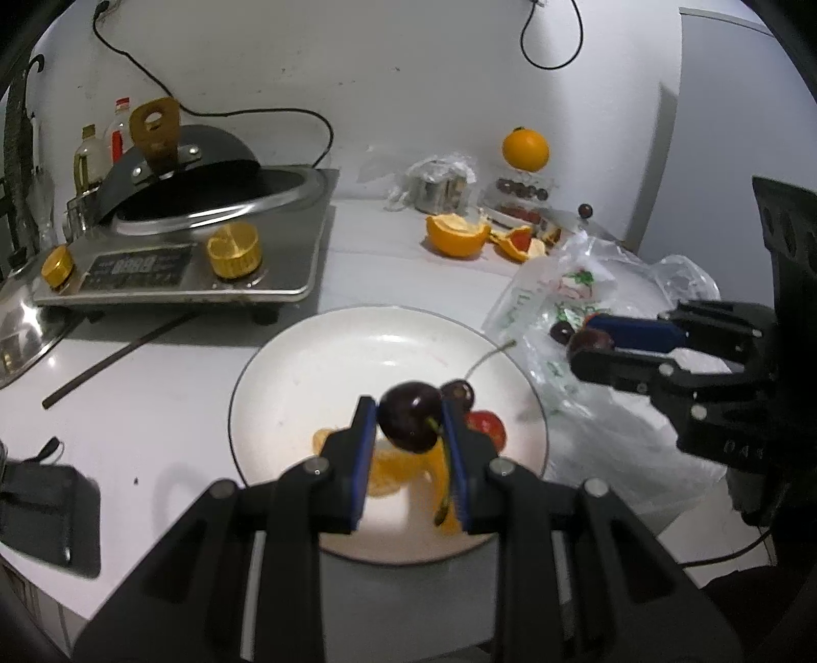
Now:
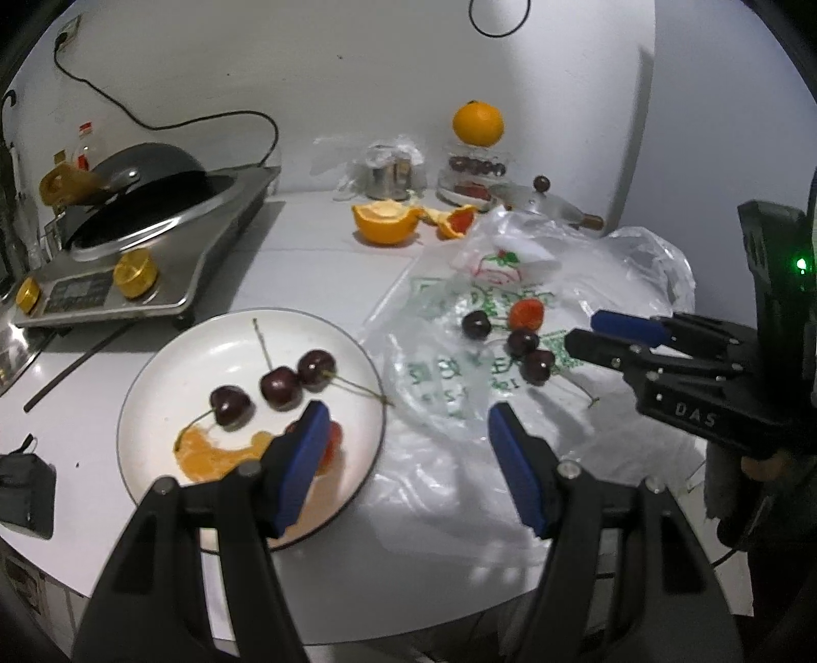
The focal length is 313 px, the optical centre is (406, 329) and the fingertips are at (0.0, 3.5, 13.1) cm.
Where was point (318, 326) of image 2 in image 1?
[447, 327]
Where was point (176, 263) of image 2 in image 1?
[272, 249]
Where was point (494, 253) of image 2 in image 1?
[574, 271]
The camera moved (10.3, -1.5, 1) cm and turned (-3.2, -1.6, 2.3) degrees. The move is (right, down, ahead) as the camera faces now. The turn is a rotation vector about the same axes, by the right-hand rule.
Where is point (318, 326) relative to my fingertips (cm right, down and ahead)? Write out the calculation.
Same point in image 1: (447, 327)
Lens distortion: small
With the camera's turn undone = (447, 327) rotated by (3.2, 1.6, -2.3) degrees = (456, 308)
Shift in x = 456 - 318 = 138 px
Pixels from centre = 456 - 406 = 50 px
Depth = (focal length * move right - pixels from centre * move ahead) / shift = (313 * 10.3 - 50 * 1) / 138 = (3223.9 - 50) / 138 = 3173.9 / 138 = 23.0 cm
Right of the camera ~ -6.7 cm
Down from the camera ~ -0.2 cm
Offset = (right, down, depth) - fingertips = (-6.7, -0.2, 23.0) - (0.0, 3.5, 13.1) = (-6.7, -3.7, 9.9) cm
Would the fingertips close on that exact spot? no
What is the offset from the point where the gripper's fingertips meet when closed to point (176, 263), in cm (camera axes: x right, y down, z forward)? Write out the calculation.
Same point in image 1: (272, 249)
Lens distortion: too large to triangulate
Depth by eye ~ 20.5 cm
Right of the camera ~ -19.1 cm
Down from the camera ~ -5.5 cm
Offset = (right, down, depth) - fingertips = (-19.1, -5.5, 20.5) - (0.0, 3.5, 13.1) = (-19.1, -9.0, 7.4) cm
Would the fingertips close on that exact spot? no
